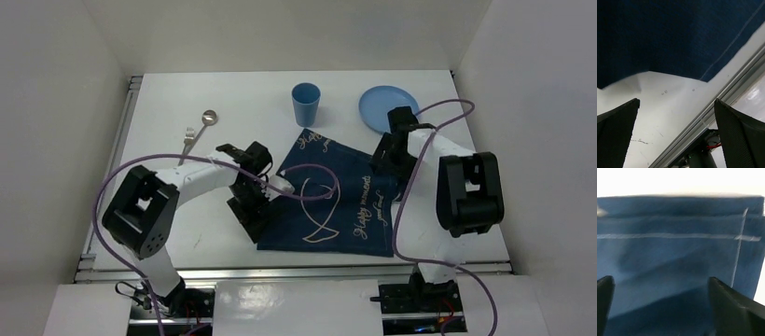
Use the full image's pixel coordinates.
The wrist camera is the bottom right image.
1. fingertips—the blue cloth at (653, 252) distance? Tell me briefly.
Measured at the fingertips, my distance to the blue cloth at (653, 252) is 2 centimetres.
